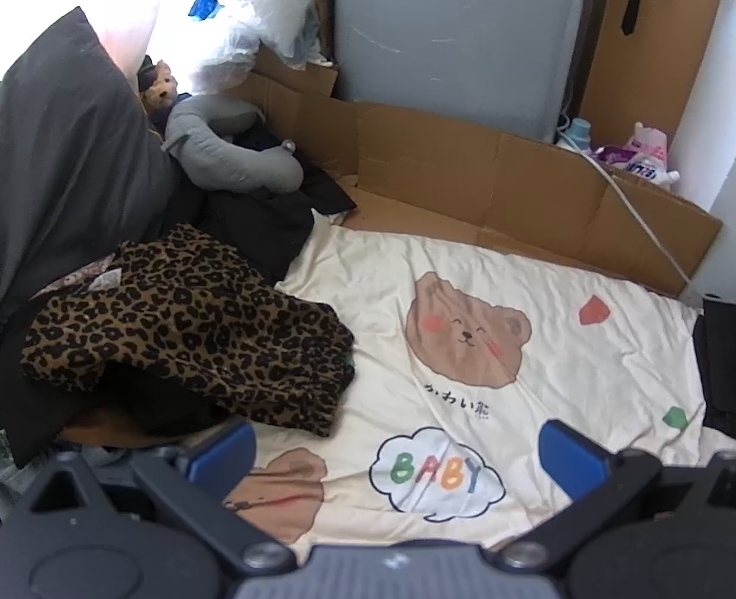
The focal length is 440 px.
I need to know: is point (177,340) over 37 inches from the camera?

Nope

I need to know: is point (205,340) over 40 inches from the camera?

Nope

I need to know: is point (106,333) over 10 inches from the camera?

Yep

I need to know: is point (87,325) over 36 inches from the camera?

Nope

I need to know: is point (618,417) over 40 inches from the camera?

Nope

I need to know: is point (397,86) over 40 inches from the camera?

Nope

